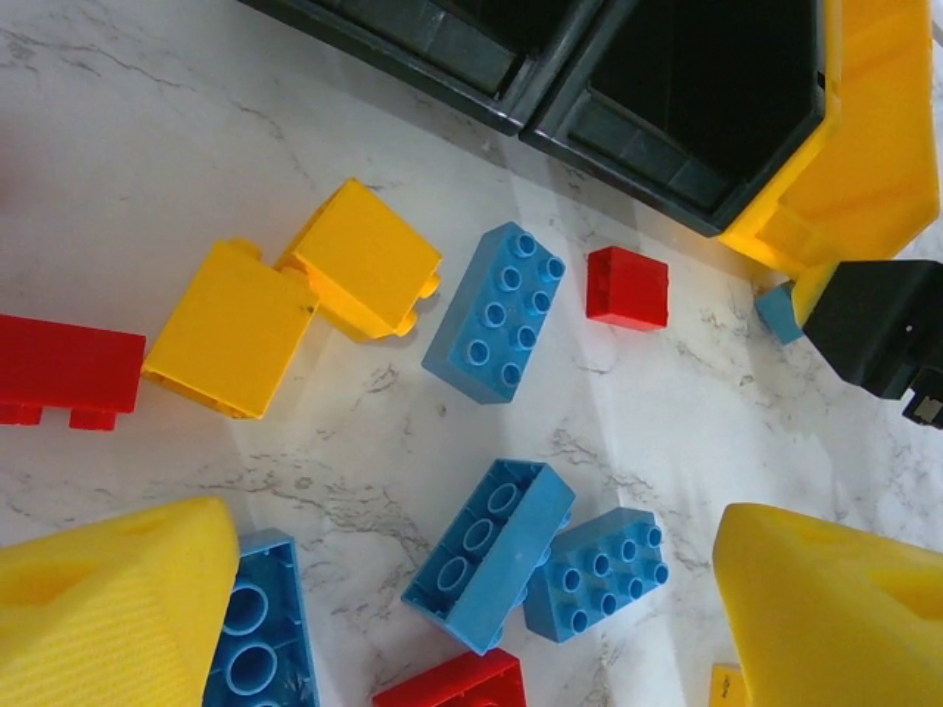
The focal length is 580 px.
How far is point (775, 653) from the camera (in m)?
0.077
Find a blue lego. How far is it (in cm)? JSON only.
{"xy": [604, 563], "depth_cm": 22.6}
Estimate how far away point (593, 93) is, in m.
0.216
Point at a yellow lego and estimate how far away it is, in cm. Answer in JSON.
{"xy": [369, 265], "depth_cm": 17.4}
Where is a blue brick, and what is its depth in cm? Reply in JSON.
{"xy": [482, 345], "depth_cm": 20.3}
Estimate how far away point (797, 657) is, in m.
0.072
